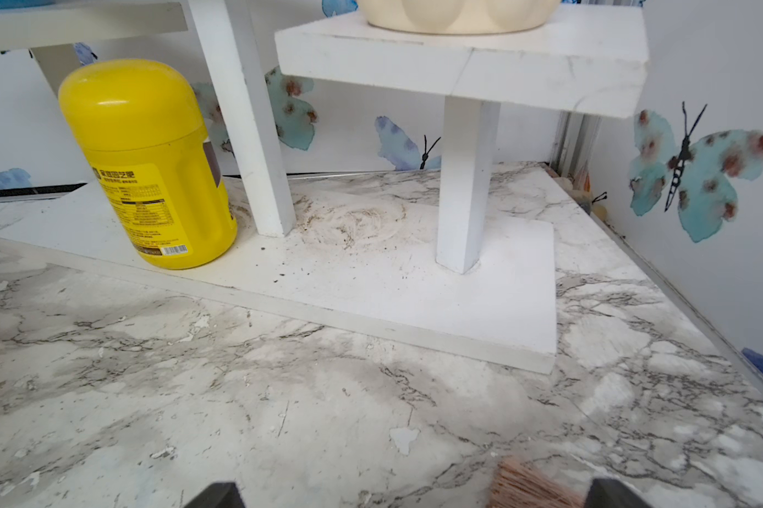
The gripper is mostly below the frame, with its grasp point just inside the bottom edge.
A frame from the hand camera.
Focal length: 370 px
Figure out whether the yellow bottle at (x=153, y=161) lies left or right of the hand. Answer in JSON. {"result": "left"}
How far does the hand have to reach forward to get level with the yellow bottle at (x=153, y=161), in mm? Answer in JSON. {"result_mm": 173}
